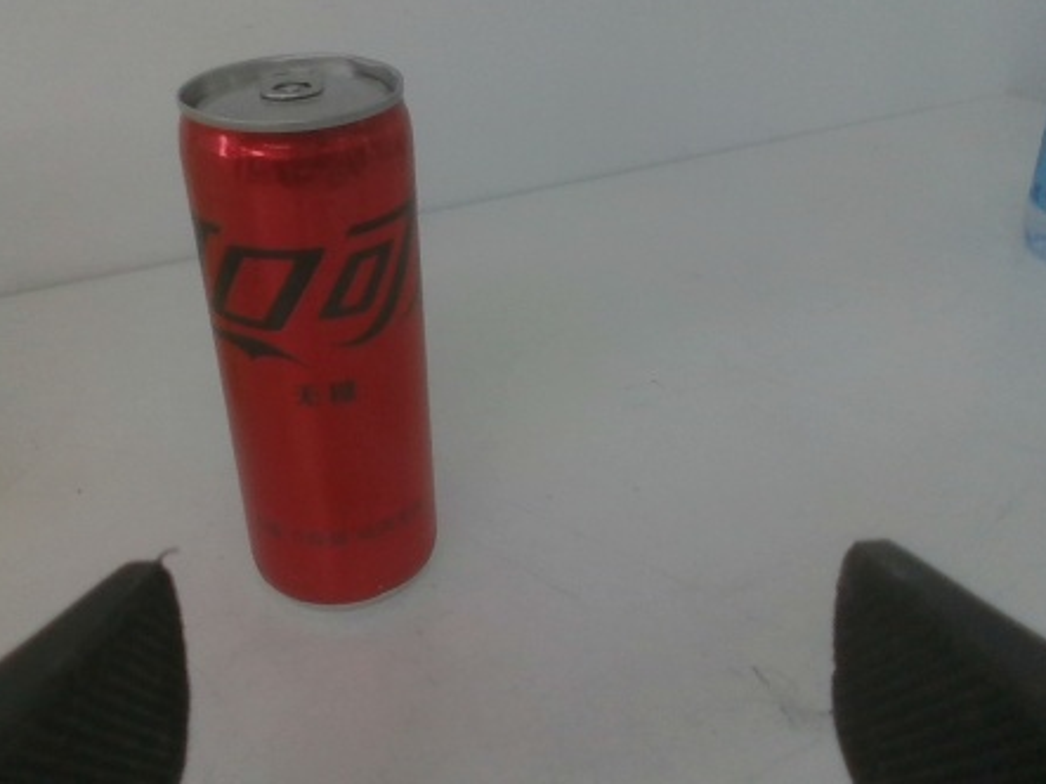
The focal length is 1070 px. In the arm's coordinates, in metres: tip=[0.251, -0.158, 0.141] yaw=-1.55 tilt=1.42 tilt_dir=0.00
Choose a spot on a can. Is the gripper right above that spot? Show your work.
Can: pixel (308, 327)
Spot straight below the gripper: below the image
Offset right in the image ≈ -0.040 m
Offset up in the image ≈ 0.141 m
Image right, in the arm's axes = (cos(yaw), sin(yaw)) = (cos(-1.55), sin(-1.55)) = (0.021, -1.000)
Image up, in the arm's axes = (-sin(yaw), cos(yaw)) = (1.000, 0.021)
Move = offset right * image right + offset up * image up = -0.040 * (0.021, -1.000) + 0.141 * (1.000, 0.021) = (0.140, 0.043) m
Target = tip + move = (0.251, -0.158) + (0.140, 0.043) = (0.391, -0.115) m
Distance to move = sqrt(0.140^2 + 0.043^2) = 0.146 m
Lined up (within 0.02 m)? 0.146 >= 0.02, so no
